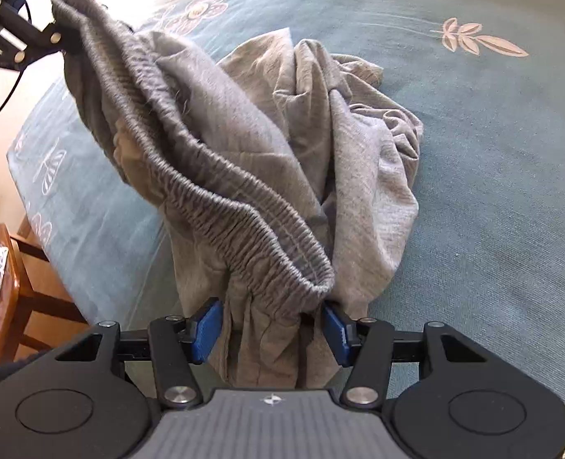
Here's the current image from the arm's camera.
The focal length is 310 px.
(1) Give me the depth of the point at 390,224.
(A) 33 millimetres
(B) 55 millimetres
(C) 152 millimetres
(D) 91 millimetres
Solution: (C) 152 millimetres
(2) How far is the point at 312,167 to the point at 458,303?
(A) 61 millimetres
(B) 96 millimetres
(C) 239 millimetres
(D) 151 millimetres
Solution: (D) 151 millimetres
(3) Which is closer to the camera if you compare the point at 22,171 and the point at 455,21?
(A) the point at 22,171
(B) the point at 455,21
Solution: (B) the point at 455,21
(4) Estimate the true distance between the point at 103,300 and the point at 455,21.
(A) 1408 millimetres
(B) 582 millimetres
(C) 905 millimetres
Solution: (B) 582 millimetres
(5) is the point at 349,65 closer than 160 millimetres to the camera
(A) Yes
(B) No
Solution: (B) No
